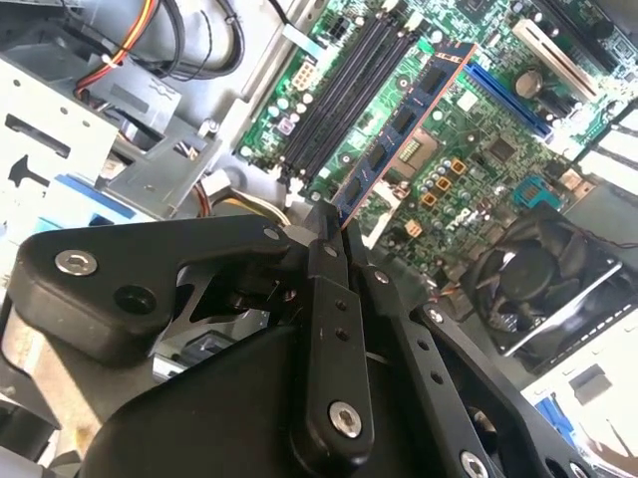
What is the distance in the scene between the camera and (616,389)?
29.6 cm

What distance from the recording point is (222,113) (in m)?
0.331

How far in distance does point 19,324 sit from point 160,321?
0.079ft

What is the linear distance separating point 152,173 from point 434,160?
0.745 feet

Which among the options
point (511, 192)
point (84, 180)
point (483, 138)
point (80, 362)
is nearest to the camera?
point (80, 362)

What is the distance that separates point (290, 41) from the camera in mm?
301

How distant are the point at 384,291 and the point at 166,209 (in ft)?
0.486

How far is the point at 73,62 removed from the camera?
26.7cm

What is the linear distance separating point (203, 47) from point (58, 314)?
297mm

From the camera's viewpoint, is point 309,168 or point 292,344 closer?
point 292,344

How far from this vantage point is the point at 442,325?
0.110 metres

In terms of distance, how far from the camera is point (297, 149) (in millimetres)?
328

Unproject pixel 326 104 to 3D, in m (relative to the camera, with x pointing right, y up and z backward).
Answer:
(0.006, 0.106, -0.310)

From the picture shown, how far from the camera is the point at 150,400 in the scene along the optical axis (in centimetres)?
5.8

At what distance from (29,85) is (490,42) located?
294 millimetres

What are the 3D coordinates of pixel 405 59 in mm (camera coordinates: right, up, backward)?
(66, 137, -299)

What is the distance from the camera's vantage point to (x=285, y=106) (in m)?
0.308

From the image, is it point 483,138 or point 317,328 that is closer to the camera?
point 317,328

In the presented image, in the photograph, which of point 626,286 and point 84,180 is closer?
point 84,180

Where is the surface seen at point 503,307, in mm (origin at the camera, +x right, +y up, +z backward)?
(135, -50, -285)

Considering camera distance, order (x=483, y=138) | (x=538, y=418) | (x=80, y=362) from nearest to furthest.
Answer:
(x=80, y=362) → (x=538, y=418) → (x=483, y=138)

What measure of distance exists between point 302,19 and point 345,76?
2.08 inches

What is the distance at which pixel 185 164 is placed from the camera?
0.896 ft
